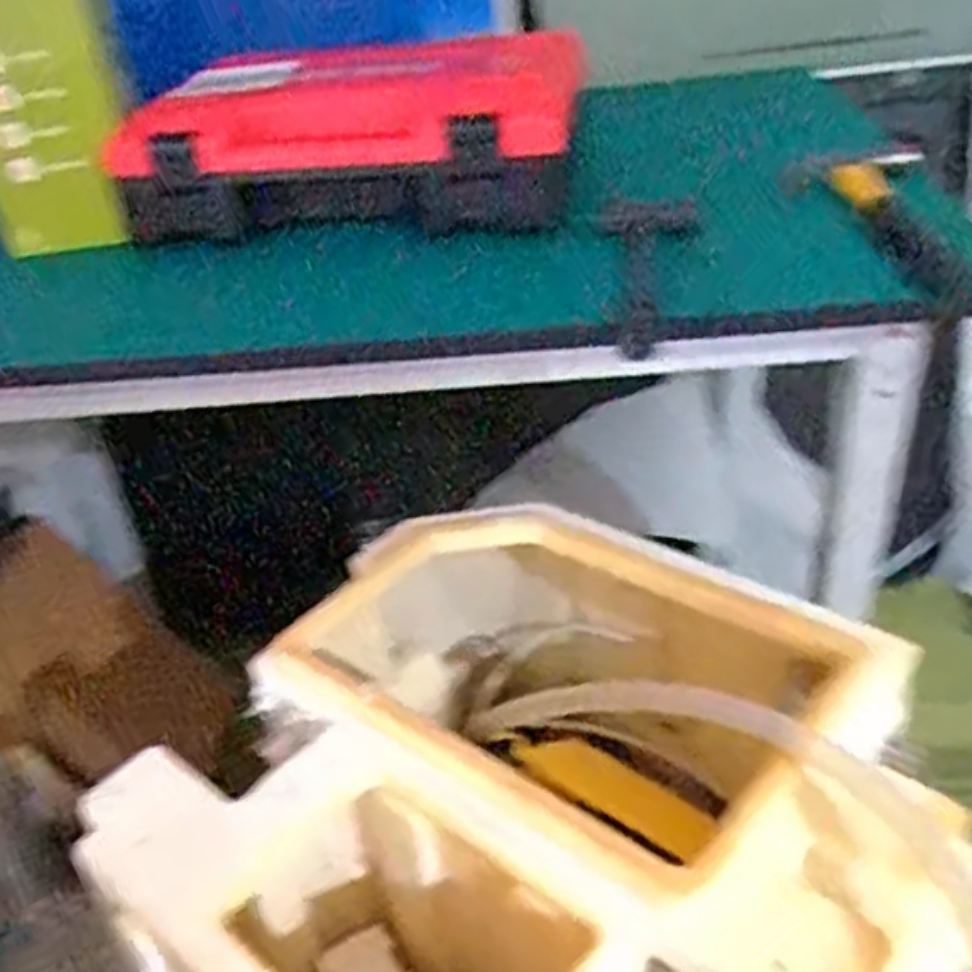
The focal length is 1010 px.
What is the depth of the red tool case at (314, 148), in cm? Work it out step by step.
Edge pixels: (103, 148), (572, 133)
True span ~ 38.3 cm
Span in pixels = sqrt((572 - 103)**2 + (148 - 133)**2) = 469 px
Depth = focal length * true span / span in pixels = 1010 * 38.3 / 469 = 82.5 cm
